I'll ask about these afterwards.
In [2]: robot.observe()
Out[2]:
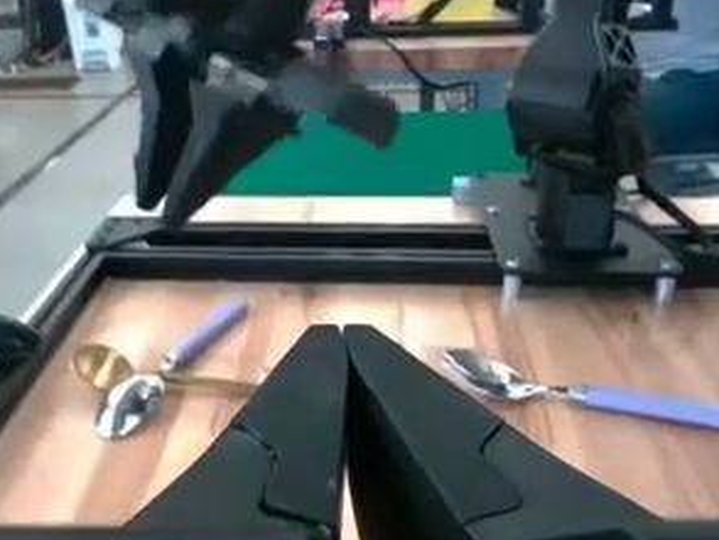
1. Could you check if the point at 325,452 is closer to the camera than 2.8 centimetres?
no
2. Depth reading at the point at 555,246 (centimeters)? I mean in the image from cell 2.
The camera is 60.8 centimetres from the point at 555,246.
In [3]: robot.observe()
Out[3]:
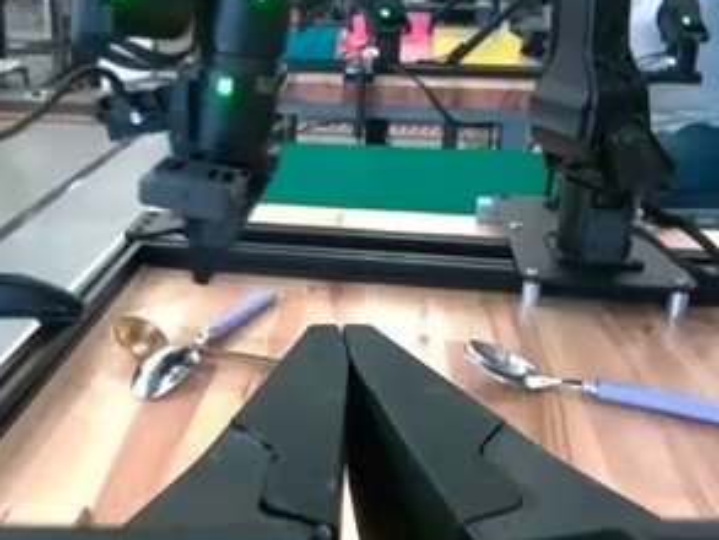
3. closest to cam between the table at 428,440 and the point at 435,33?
The nearer one is the table at 428,440.
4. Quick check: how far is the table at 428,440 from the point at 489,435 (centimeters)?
About 0.6 centimetres apart.
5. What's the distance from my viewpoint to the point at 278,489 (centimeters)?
The depth is 6.3 centimetres.
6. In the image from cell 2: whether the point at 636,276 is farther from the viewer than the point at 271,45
yes
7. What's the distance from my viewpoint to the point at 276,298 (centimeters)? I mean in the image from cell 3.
61.0 centimetres or so.
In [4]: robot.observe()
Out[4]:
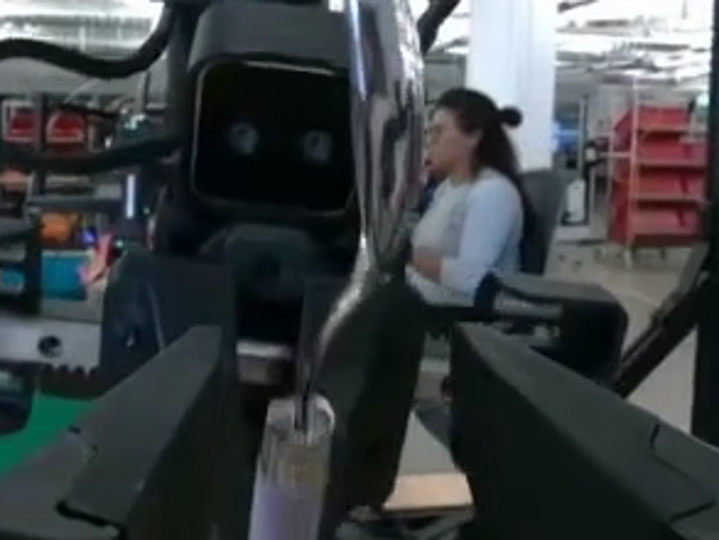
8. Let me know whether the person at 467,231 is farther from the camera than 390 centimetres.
no
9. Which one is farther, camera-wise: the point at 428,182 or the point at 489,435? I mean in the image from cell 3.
The point at 428,182 is further.
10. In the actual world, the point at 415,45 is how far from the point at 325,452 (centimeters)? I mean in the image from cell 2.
My estimate is 158.6 centimetres.
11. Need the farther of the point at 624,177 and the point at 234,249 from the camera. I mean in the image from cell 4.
The point at 624,177, it's more distant.
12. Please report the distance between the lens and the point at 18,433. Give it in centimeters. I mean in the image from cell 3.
Roughly 42.5 centimetres.
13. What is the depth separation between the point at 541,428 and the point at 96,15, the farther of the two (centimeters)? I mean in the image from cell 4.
It's 556.2 centimetres farther away.
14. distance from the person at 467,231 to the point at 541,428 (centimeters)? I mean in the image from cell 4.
My estimate is 204.4 centimetres.
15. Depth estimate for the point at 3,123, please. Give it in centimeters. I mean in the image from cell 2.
424.4 centimetres, roughly.
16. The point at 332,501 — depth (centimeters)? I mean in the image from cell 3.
Looks like 6.2 centimetres.
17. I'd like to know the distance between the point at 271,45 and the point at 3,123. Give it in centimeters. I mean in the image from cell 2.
Just about 442.9 centimetres.
